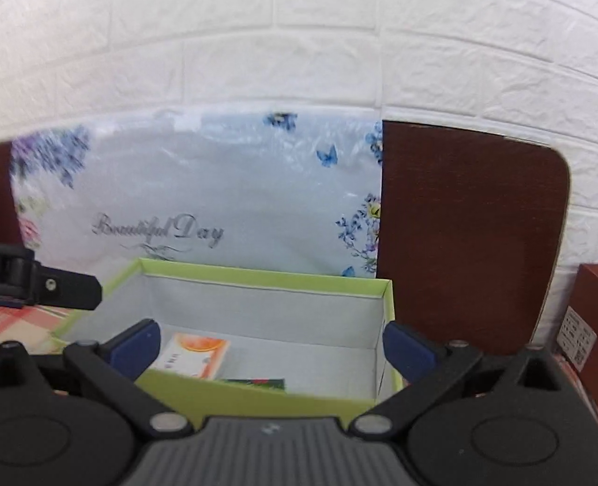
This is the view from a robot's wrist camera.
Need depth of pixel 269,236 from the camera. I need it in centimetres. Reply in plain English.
In camera coordinates, pixel 269,236 has a depth of 34.0 cm.
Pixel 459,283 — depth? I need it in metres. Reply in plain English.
Looking through the camera, pixel 459,283 is about 0.328 m away.
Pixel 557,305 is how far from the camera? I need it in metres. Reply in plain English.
In this image, the depth of pixel 557,305 is roughly 0.341 m.
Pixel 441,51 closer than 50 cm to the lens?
yes
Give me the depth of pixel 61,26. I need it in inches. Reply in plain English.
From the viewpoint of this photo, pixel 61,26 is 12.1 in away.
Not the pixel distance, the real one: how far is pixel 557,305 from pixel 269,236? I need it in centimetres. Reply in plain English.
Straight-line distance, pixel 557,305 to pixel 269,236: 36.3 cm.
